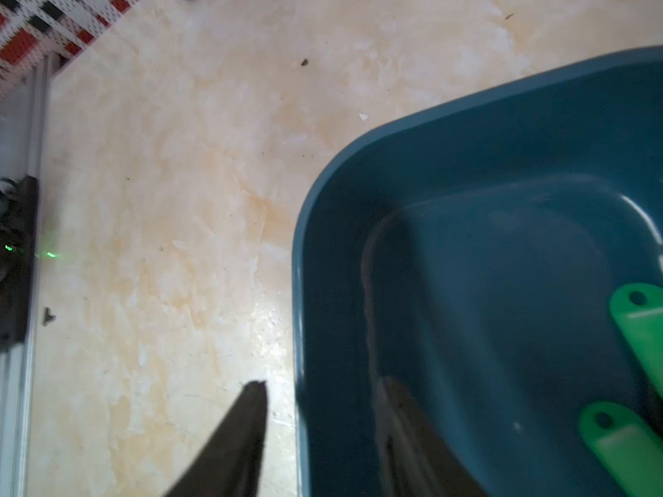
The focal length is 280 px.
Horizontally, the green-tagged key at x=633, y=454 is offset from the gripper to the right.
